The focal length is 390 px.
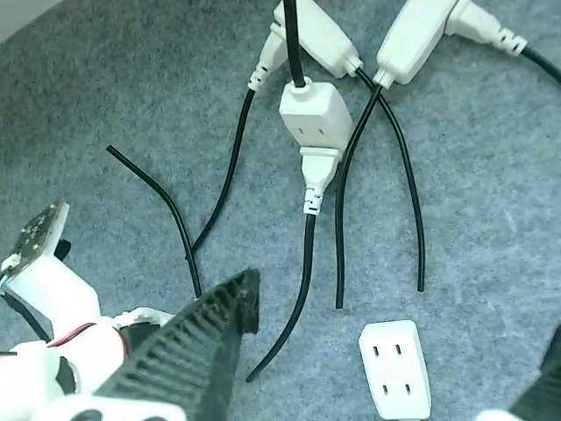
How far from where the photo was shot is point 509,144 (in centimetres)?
20.2

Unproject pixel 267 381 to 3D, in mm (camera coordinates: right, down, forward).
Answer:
(-14, 112, 262)

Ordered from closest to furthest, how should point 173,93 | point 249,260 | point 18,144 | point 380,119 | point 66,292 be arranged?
1. point 66,292
2. point 380,119
3. point 249,260
4. point 173,93
5. point 18,144

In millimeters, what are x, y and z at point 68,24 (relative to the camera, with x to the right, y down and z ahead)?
(-185, -157, 332)

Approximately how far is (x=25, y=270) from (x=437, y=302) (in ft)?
0.68

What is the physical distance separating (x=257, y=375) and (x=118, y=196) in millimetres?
174

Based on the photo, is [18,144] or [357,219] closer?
[357,219]

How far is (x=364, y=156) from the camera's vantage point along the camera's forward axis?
23.3 centimetres

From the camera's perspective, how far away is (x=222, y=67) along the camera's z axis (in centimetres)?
27.2

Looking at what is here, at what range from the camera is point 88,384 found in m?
0.17

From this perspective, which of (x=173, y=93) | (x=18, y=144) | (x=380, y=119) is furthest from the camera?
(x=18, y=144)

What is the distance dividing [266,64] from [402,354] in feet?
0.58

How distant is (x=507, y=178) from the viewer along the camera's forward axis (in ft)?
0.67

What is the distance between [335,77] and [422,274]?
0.412ft

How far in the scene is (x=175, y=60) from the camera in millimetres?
288

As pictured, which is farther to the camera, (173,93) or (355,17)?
(173,93)

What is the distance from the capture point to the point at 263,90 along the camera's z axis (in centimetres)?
26.0

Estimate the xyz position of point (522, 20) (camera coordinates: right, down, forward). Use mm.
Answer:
(117, -96, 199)

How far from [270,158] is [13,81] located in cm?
27.9

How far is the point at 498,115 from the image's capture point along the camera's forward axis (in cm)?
20.4

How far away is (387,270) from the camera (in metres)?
0.23

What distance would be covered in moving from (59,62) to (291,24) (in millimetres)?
269
